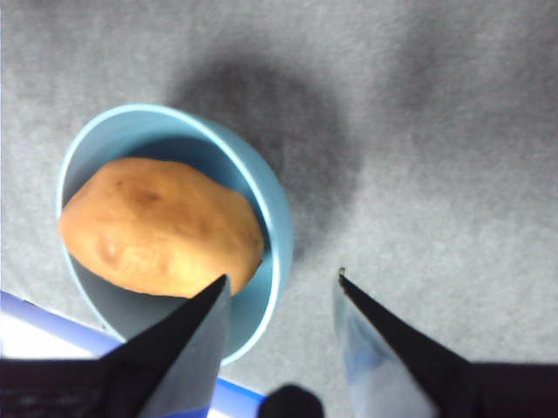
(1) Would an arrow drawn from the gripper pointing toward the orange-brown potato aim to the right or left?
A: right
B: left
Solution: B
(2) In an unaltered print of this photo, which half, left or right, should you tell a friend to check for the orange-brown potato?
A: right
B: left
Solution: B
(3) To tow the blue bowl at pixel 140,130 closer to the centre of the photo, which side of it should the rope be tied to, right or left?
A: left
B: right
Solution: B
